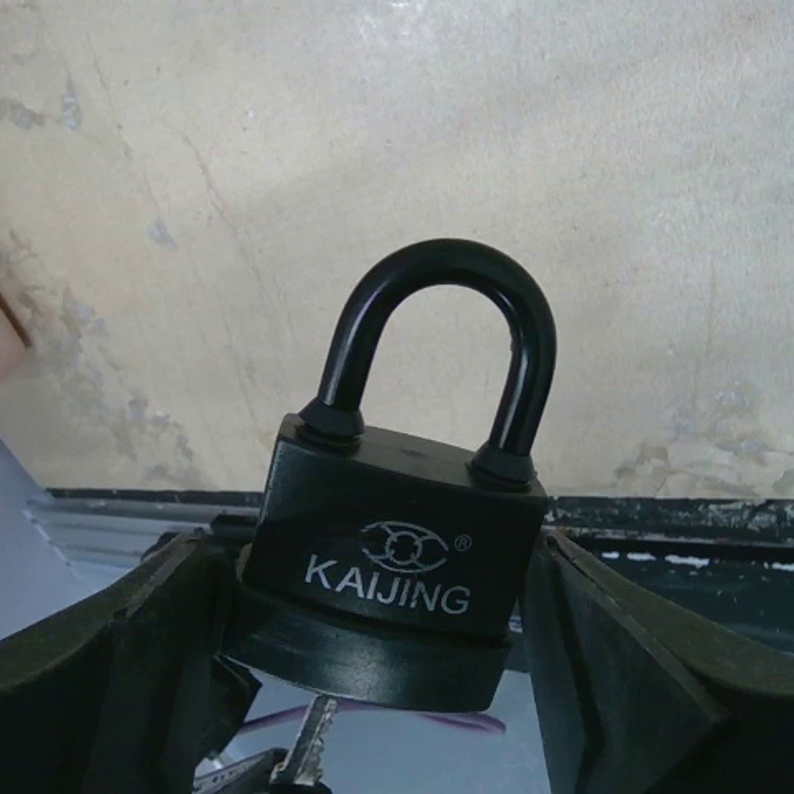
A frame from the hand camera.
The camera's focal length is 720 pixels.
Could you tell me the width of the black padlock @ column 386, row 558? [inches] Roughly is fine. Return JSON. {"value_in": 2}
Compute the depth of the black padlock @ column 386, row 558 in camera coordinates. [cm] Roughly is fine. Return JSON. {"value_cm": 13}
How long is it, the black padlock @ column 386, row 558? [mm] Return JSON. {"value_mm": 86}
